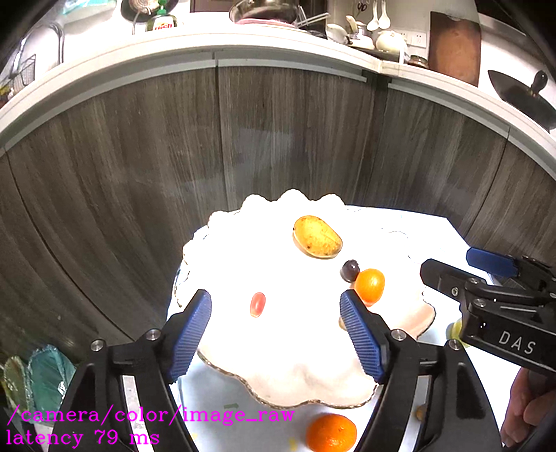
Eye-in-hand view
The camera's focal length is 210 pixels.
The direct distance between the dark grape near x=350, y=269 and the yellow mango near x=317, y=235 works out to 0.064 metres.
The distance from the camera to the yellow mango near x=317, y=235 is 0.285 metres.
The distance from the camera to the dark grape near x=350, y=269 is 0.263 metres.
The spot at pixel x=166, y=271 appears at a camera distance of 0.439 metres.
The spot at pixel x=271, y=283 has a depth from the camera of 0.270 metres.
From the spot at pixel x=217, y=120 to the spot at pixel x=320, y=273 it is 0.295 metres.
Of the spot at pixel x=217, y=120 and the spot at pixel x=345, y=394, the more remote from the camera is the spot at pixel x=217, y=120.
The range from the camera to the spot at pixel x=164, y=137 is 0.282 metres.
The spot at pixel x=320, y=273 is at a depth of 0.284 metres.
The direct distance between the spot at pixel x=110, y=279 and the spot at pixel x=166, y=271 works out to 0.138 metres.
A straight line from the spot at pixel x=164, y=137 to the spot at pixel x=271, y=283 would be 0.277 metres long.
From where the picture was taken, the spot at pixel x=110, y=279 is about 0.358 metres away.
